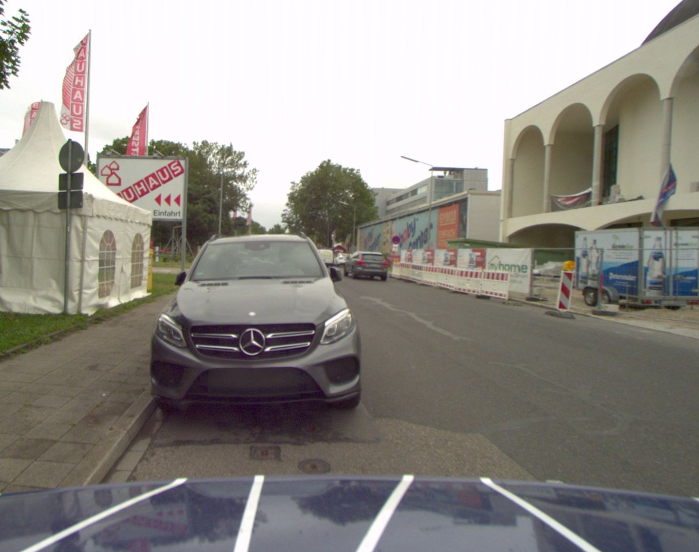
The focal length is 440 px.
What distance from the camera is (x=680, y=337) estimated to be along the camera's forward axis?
1239 centimetres

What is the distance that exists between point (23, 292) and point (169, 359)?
19.4ft

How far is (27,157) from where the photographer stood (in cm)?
815

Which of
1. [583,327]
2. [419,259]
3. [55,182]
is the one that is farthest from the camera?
[419,259]

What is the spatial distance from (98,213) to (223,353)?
6265mm

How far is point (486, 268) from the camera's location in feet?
71.8

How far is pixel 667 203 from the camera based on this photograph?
22.2m

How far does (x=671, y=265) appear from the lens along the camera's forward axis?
15190 mm

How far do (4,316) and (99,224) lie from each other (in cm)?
240

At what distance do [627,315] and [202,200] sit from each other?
174ft

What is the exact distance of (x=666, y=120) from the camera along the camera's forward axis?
73.4 ft

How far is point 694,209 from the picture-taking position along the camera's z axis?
69.3ft

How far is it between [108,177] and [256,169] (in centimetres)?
5181

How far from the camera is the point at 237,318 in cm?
372

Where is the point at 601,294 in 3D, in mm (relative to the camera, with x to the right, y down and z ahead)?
(7123, 509, 14966)

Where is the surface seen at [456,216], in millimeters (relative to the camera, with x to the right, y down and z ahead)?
(9307, -5708, 44146)

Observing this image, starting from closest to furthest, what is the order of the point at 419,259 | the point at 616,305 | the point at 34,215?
the point at 34,215, the point at 616,305, the point at 419,259

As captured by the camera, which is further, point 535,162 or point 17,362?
point 535,162

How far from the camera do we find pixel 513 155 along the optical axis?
3468 cm

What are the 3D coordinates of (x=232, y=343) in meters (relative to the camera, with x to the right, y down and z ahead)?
(-0.94, 0.53, 3.35)

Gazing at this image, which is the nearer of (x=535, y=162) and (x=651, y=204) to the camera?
(x=651, y=204)

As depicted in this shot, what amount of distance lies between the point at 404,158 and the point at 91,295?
29.0 metres
